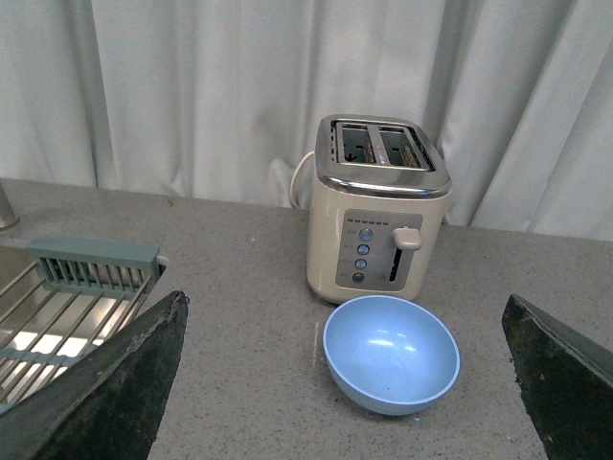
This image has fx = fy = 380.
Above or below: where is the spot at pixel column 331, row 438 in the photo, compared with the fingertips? Below.
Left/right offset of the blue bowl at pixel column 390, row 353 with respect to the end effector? 8.7 centimetres to the right.
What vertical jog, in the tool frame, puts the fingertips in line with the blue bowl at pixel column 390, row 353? 26.9 centimetres down.
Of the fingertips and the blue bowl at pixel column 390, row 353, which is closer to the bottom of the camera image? The blue bowl at pixel column 390, row 353.
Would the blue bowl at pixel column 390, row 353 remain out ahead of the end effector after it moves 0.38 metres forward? No.
